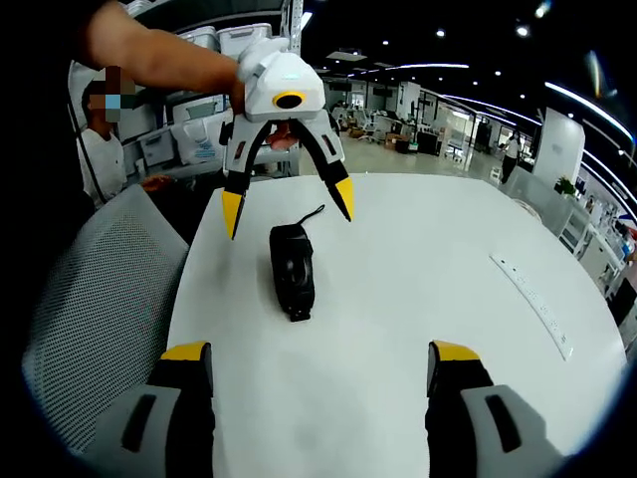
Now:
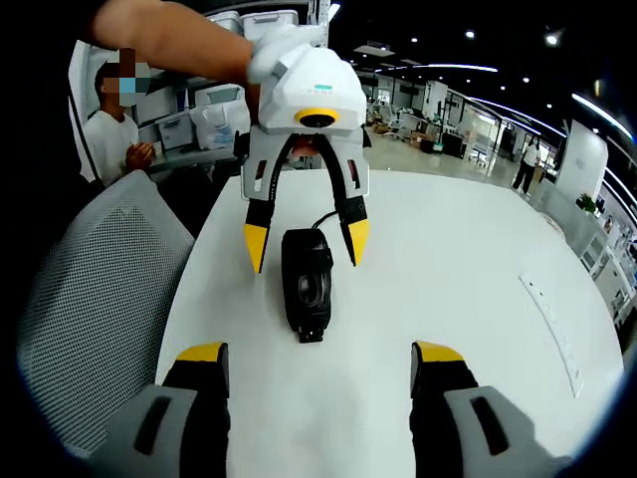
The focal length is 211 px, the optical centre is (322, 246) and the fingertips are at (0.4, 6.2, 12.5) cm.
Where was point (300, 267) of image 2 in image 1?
[284, 253]
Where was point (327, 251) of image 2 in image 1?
[307, 241]
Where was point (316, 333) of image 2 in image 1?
[304, 311]
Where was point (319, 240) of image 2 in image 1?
[301, 232]
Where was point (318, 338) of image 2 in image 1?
[305, 315]
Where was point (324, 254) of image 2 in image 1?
[305, 242]
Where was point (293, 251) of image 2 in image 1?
[278, 242]
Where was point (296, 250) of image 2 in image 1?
[281, 241]
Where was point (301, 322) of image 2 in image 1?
[290, 303]
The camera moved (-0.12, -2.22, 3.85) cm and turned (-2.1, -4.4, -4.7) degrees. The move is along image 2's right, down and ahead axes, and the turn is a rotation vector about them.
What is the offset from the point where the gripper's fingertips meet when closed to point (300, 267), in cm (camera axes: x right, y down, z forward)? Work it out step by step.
Same point in image 1: (284, 253)
Lens distortion: small
Without the rotation = (284, 253) rotated by (2.1, 4.4, 4.7) degrees = (300, 243)
Disparity in y = 243 - 267 = -24 px
Pixels from centre = 243 - 246 = -3 px
Depth = (focal length * move down - pixels from centre * move ahead) / disparity = (211 * (-2.22) - (-3) * 3.85) / (-24) = (-468.42 - (-11.55)) / (-24) = -456.87 / (-24) = 19.0 cm
Right of the camera = (x - centre x) * depth / focal length = (300 - 322) * 19.0 / 211 = -2.0 cm
Down from the camera = (y - centre y) * depth / focal length = (267 - 246) * 19.0 / 211 = 1.9 cm
Offset = (right, down, depth) - fingertips = (-2.0, 1.9, 19.0) - (0.4, 6.2, 12.5) = (-2.4, -4.3, 6.5) cm
Is that point where the fingertips would close? no
